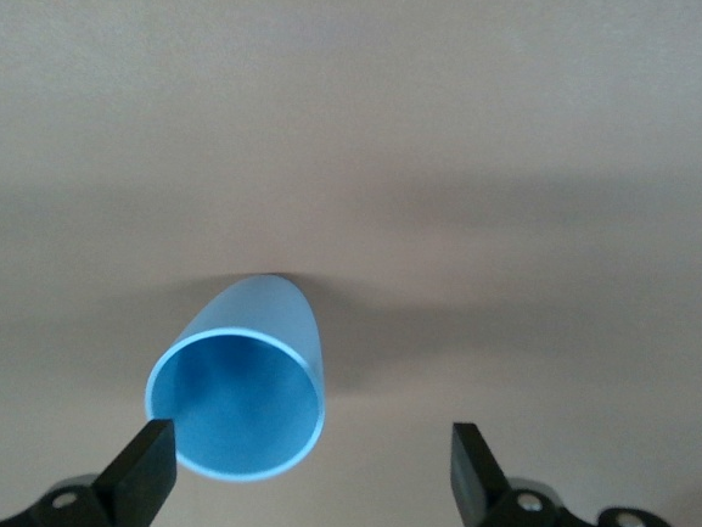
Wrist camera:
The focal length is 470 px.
1. What's the depth of the surface at (83, 190) in this frame? Answer in a sentence.
The camera's distance to the surface at (83, 190) comes out to 27.6 centimeters.
2. Give me the depth of the surface at (355, 79). Answer in a sentence.
As far as I can tell, the surface at (355, 79) is 26.2 centimeters from the camera.
3. Could you tell me how far apart the surface at (169, 108) and the surface at (355, 79) really are? Answer in a sentence.
As the crow flies, the surface at (169, 108) to the surface at (355, 79) is 10.6 centimeters.
4. How far off is the surface at (169, 108) from whoever took this picture? Answer in a sentence.
The surface at (169, 108) appears at a camera distance of 26.3 centimeters.
